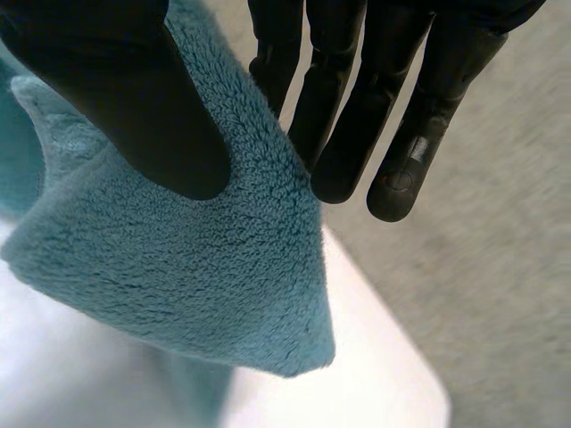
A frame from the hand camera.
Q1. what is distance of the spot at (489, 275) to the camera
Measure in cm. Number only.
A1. 60.8

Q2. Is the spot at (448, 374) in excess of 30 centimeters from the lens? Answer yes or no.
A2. yes

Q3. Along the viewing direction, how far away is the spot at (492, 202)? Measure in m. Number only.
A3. 0.587

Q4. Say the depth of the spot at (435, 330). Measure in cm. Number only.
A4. 66.9

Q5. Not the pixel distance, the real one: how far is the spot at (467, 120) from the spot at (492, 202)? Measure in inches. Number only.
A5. 5.7

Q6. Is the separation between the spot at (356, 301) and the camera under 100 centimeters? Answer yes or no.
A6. yes

